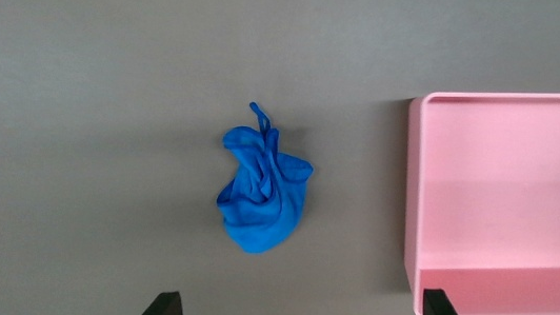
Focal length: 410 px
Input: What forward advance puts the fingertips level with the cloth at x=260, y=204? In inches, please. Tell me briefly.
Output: About 11.7 in along the axis.
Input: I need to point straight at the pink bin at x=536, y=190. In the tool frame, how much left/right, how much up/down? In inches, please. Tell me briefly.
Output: Move 10.8 in right and 1.3 in down.
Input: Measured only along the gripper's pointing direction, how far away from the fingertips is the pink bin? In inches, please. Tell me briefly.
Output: The pink bin: 13.5 in.
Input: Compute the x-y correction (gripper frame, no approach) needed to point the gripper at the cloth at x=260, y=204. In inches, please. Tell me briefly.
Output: Move 2.6 in left and 1.5 in down.
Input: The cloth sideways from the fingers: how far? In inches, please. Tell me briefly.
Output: Roughly 2.6 in left for the cloth.
